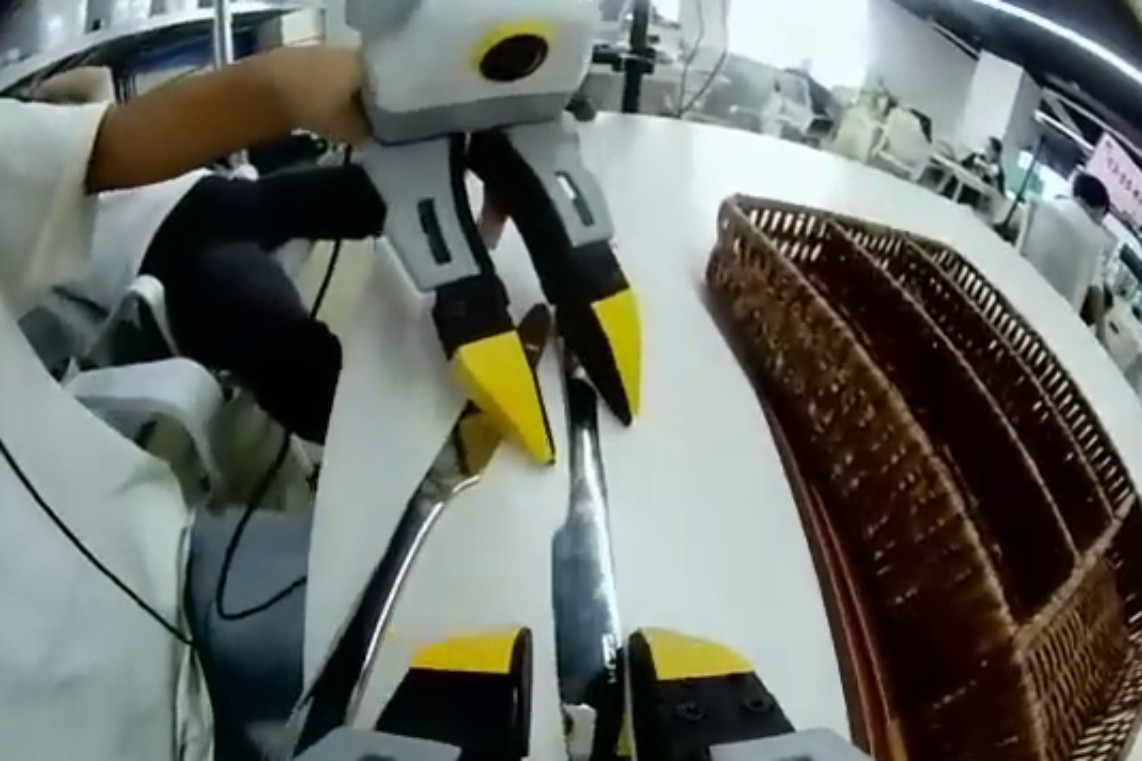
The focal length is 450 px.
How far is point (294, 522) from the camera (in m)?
0.372
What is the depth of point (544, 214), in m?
0.163
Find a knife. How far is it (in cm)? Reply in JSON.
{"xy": [593, 659], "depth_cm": 12.0}
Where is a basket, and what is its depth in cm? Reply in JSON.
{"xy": [929, 413], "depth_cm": 17.9}
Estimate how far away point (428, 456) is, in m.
0.160
